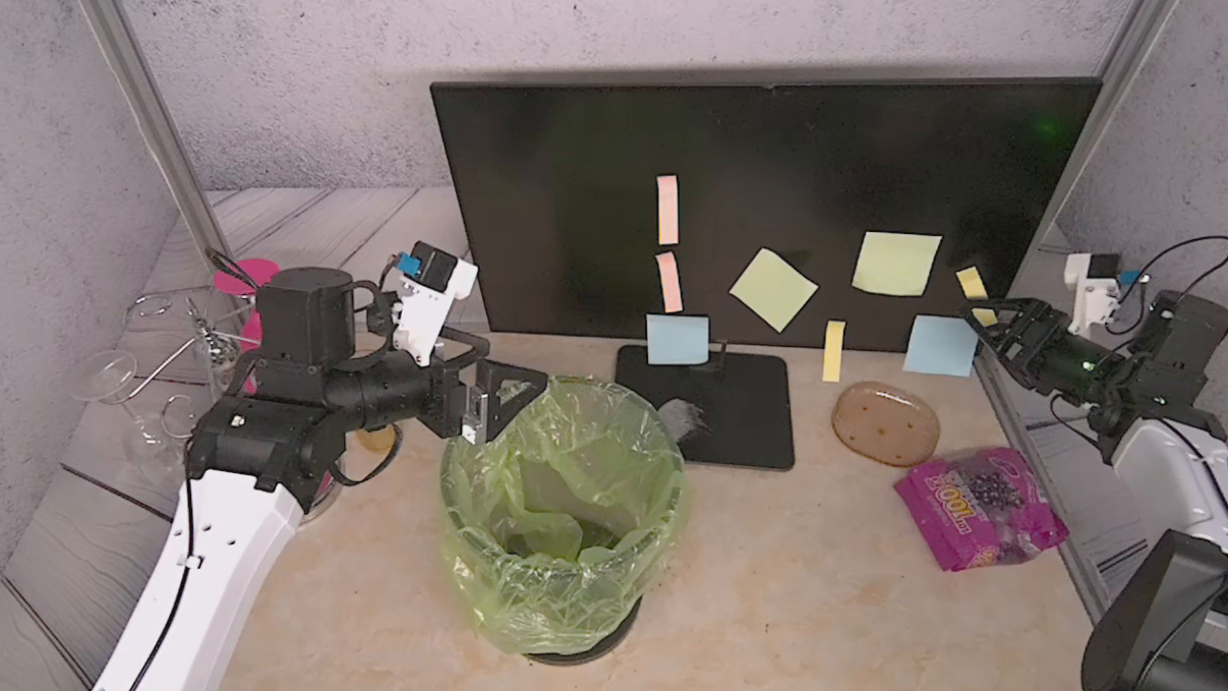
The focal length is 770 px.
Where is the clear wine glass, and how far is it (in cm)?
(111, 373), 80.3 cm
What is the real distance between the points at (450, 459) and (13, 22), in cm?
60.3
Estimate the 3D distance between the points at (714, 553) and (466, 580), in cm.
38.0
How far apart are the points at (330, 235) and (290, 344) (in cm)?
66.5
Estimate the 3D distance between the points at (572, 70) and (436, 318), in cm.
49.3
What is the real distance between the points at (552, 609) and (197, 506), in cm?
34.7
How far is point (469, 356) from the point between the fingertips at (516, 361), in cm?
5.2
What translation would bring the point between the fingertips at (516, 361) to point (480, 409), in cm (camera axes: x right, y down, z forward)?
-2.0, 4.0, -9.5
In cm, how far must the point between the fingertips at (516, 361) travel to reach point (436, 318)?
10.8
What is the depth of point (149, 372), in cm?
79.5
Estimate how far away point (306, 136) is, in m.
1.019
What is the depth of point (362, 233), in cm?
113.7
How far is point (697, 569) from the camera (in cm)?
96.6
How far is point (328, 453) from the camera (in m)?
0.527
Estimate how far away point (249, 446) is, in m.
0.489
